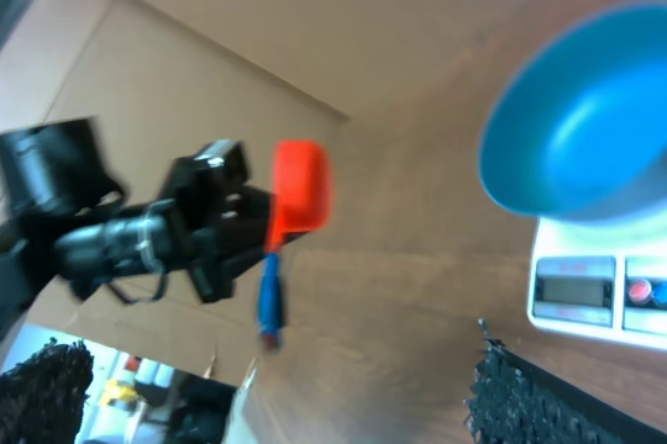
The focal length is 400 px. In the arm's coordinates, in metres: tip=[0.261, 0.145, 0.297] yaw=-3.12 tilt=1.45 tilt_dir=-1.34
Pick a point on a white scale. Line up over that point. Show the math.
White scale: pixel (607, 275)
Where the gripper would land: right of the picture
Offset right in the picture ≈ 0.004 m
Offset up in the picture ≈ 0.165 m
Picture right, in the arm's axes = (cos(yaw), sin(yaw)) = (cos(-3.12), sin(-3.12)) = (-1.000, -0.022)
Picture up, in the arm's axes = (-sin(yaw), cos(yaw)) = (0.022, -1.000)
Move = offset right × picture right + offset up × picture up = 0.004 × (-1.000, -0.022) + 0.165 × (0.022, -1.000) = (0.000, -0.165) m
New position = tip + move = (0.261, 0.145) + (0.000, -0.165) = (0.261, -0.020) m
Length of the move = √(0.000² + (-0.165)²) = 0.165 m
Lined up before the move (within 0.02 m)? 0.165 ≥ 0.02, so no
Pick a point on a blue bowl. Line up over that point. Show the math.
Blue bowl: pixel (582, 133)
Where the gripper would land: right of the picture
Offset right in the picture ≈ 0.068 m (measured parallel to the ground, though from here the point appears left of the landing spot)
Offset up in the picture ≈ 0.272 m
Picture right, in the arm's axes = (cos(yaw), sin(yaw)) = (cos(-3.12), sin(-3.12)) = (-1.000, -0.022)
Picture up, in the arm's axes = (-sin(yaw), cos(yaw)) = (0.022, -1.000)
Move = offset right × picture right + offset up × picture up = 0.068 × (-1.000, -0.022) + 0.272 × (0.022, -1.000) = (-0.062, -0.273) m
New position = tip + move = (0.261, 0.145) + (-0.062, -0.273) = (0.199, -0.128) m
Length of the move = √((-0.062)² + (-0.273)²) = 0.280 m
Lined up before the move (within 0.02 m)? 0.280 ≥ 0.02, so no
